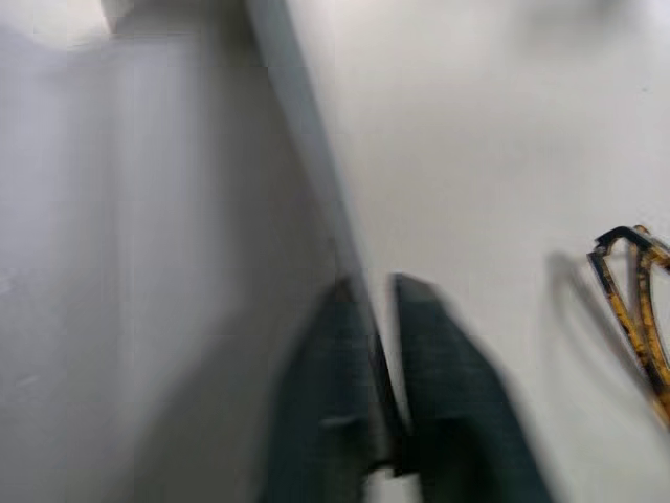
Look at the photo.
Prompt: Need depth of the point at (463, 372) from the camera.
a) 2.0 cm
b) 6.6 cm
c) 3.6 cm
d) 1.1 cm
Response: b

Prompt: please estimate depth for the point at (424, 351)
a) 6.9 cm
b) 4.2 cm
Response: a

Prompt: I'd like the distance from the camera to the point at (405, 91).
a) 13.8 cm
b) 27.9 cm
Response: a

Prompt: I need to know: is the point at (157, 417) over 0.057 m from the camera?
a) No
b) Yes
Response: b

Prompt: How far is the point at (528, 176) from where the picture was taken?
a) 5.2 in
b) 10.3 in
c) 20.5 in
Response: a

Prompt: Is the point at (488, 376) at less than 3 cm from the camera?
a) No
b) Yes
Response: a

